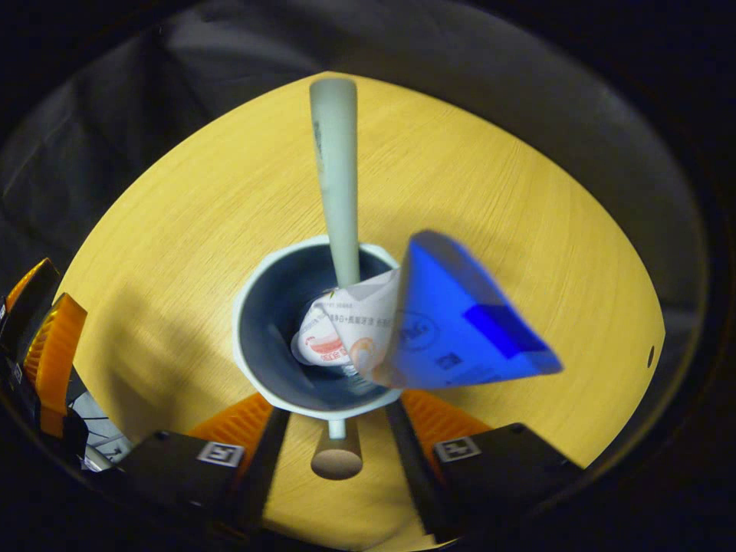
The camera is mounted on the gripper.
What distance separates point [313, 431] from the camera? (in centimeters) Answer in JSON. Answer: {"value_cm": 16.2}
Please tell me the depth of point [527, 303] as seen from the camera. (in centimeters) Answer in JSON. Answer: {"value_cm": 21.4}
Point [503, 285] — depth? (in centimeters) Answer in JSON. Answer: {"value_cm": 21.7}
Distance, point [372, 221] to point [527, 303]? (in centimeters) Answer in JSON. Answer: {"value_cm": 18.3}
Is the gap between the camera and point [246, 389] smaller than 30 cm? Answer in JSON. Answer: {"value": true}
